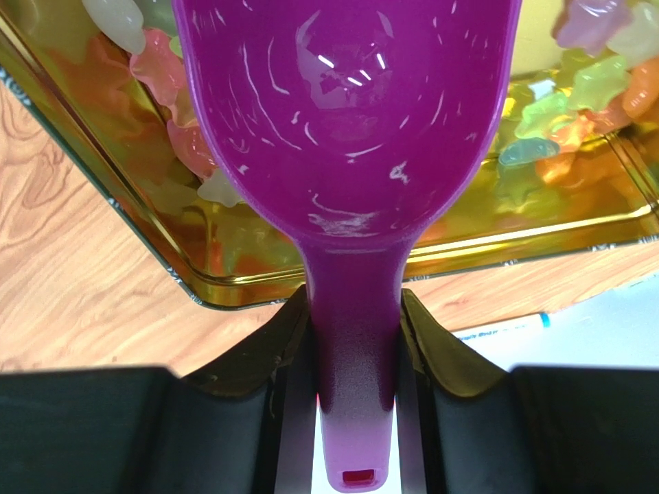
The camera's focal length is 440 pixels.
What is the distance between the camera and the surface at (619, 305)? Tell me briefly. 33.1 cm.
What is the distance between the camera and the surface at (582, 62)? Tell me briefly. 13.2 cm.
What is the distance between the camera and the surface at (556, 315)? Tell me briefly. 36.0 cm.
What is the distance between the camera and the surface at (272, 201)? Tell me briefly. 9.1 cm.
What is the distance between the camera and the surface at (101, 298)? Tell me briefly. 24.4 cm.
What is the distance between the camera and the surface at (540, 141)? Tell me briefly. 15.7 cm.
